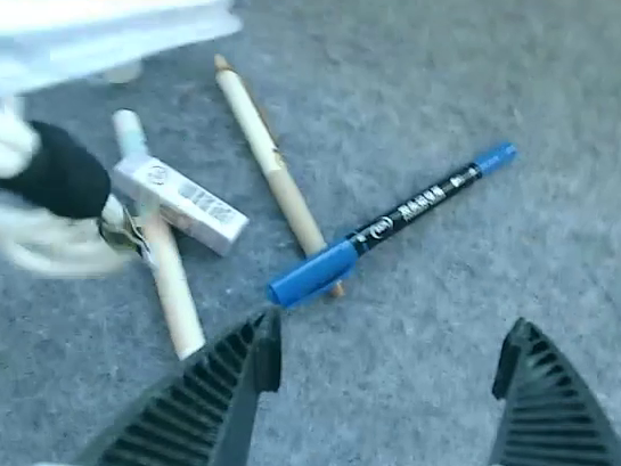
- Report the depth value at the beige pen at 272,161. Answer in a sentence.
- Looking through the camera, the beige pen at 272,161 is about 241 mm away.
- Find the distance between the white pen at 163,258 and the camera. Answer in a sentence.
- The estimated depth of the white pen at 163,258 from the camera is 225 mm.
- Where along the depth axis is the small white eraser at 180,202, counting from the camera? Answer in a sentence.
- The small white eraser at 180,202 appears at a camera distance of 220 mm.
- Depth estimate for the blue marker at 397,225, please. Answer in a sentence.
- The image puts the blue marker at 397,225 at a depth of 224 mm.
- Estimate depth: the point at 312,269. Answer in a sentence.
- The estimated depth of the point at 312,269 from the camera is 210 mm.
